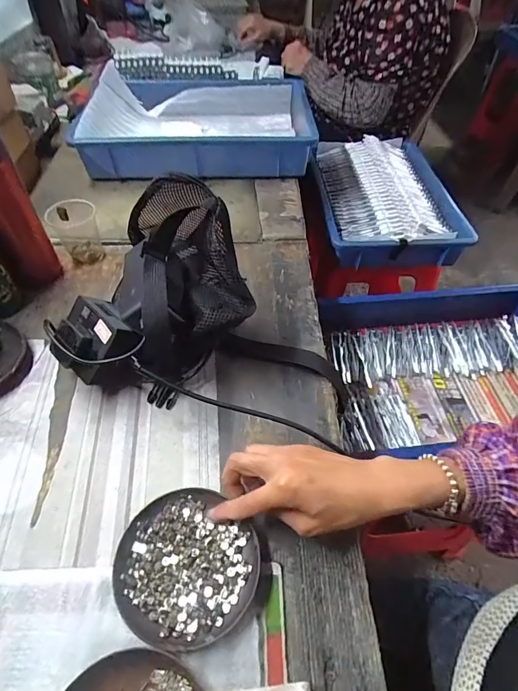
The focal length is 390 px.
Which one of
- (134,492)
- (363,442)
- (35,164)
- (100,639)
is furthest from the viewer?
(35,164)

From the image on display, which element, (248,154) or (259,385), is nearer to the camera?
(259,385)

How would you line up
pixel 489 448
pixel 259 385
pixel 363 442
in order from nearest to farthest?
pixel 489 448, pixel 259 385, pixel 363 442

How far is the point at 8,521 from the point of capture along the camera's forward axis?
1.162 ft

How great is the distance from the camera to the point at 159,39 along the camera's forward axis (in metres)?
1.16

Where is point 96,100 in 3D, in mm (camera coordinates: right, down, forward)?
(-316, -474, 749)

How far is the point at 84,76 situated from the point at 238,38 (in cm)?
46.8

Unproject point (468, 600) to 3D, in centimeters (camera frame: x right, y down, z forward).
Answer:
(23.4, 28.5, 43.1)

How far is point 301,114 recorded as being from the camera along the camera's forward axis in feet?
2.44

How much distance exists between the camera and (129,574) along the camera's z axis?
1.040 ft

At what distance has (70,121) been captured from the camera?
0.85 meters

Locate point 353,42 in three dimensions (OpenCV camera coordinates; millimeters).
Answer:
(237, -755, 964)

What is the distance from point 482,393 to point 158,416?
51.4 centimetres

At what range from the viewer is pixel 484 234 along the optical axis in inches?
71.01

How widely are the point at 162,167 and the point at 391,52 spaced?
0.66 meters

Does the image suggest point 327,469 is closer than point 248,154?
Yes

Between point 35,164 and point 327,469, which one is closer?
point 327,469

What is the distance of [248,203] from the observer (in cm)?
66.6

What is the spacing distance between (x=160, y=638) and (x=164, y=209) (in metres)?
0.42

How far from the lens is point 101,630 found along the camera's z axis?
0.970 ft

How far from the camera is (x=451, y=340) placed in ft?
2.23

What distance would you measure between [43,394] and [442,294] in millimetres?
617

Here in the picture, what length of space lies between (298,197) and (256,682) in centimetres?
65.8
